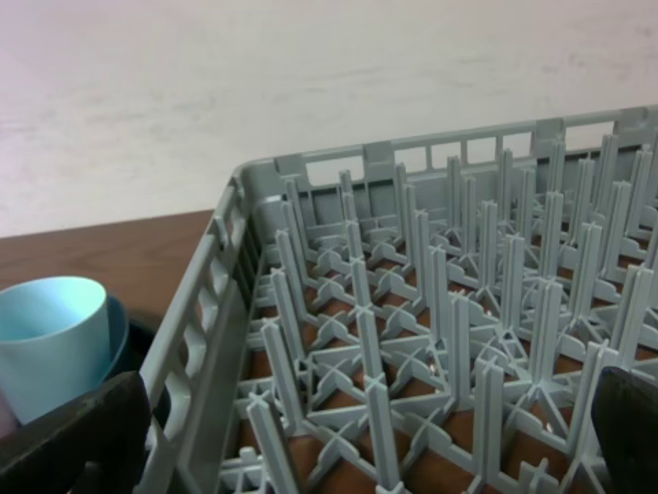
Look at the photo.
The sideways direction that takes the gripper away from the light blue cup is right.
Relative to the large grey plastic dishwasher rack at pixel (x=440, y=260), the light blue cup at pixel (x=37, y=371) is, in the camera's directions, 24.9 centimeters left, 6.5 centimeters down and 4.4 centimeters back.
